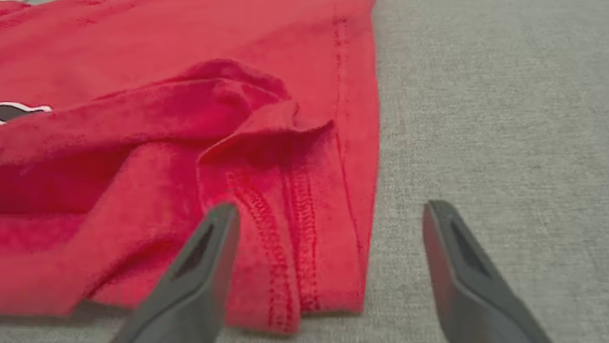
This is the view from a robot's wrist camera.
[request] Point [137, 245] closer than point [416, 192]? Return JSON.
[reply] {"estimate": true}
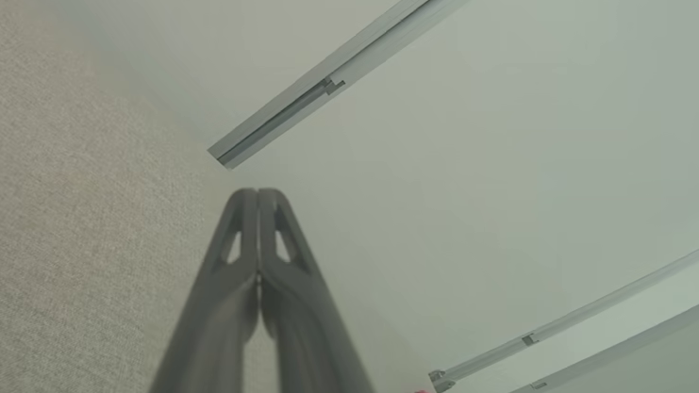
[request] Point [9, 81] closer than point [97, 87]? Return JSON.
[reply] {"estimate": true}
